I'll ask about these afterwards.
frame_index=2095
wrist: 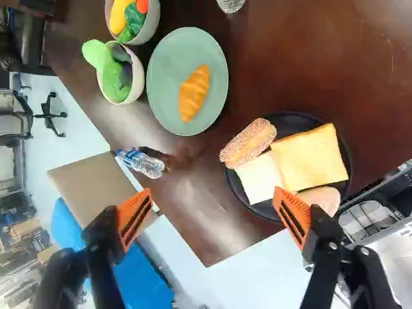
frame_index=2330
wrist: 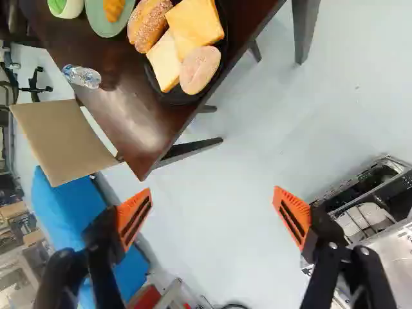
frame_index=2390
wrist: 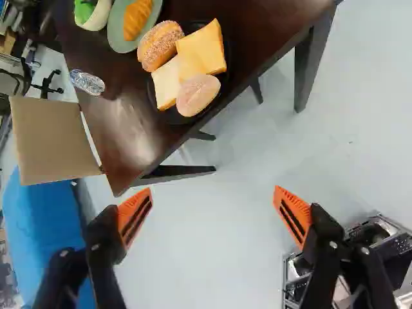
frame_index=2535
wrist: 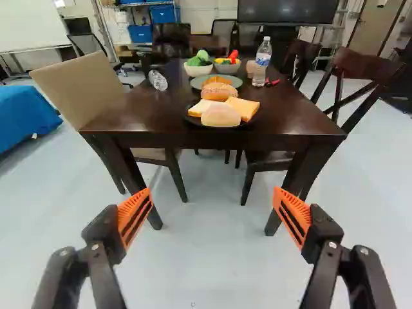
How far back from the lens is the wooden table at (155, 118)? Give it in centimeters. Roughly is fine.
roughly 51 centimeters

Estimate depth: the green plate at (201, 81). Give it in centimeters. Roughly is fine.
roughly 78 centimeters

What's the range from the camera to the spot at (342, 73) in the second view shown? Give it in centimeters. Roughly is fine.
roughly 83 centimeters

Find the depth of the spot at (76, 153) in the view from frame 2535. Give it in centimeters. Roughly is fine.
roughly 148 centimeters

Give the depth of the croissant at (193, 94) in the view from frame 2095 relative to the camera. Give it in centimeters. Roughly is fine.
roughly 37 centimeters

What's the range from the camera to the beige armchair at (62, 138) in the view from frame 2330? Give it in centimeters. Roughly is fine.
roughly 76 centimeters

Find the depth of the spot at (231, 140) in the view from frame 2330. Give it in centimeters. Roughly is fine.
roughly 116 centimeters

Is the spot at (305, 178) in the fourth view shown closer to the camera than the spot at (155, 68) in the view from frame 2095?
no

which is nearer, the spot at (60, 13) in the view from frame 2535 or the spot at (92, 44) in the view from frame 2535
the spot at (92, 44) in the view from frame 2535

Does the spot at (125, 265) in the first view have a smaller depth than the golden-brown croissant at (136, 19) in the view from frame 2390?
no

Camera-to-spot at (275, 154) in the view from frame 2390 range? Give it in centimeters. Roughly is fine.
roughly 101 centimeters

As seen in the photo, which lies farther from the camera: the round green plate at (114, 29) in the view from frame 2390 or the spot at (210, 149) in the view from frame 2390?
the spot at (210, 149) in the view from frame 2390

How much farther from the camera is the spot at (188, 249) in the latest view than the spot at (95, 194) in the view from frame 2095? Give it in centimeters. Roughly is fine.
16 centimeters

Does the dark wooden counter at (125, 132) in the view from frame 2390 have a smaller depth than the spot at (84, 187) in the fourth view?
yes

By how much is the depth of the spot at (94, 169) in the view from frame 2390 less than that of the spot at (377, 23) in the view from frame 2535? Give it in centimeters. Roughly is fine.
254 centimeters

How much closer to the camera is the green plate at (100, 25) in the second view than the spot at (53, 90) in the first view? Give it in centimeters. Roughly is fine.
160 centimeters

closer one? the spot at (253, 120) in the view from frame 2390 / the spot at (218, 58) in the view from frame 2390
the spot at (218, 58) in the view from frame 2390

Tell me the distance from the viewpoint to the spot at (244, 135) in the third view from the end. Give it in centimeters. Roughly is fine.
roughly 112 centimeters

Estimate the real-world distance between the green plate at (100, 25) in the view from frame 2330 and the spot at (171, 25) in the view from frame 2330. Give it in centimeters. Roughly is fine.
roughly 31 centimeters

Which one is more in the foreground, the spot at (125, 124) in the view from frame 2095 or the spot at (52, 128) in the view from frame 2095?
the spot at (125, 124) in the view from frame 2095

